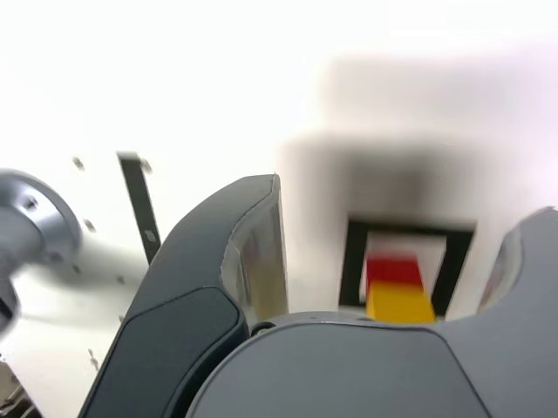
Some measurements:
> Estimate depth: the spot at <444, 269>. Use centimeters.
Approx. 28.2 cm.
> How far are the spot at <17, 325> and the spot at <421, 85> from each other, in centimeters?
Approx. 54.0 cm.
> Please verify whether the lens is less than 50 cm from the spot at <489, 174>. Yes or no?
Yes.
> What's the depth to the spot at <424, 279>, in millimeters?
Approx. 291 mm.
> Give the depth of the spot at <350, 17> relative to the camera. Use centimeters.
Approx. 20.2 cm.
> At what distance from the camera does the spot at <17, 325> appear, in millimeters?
Approx. 443 mm.
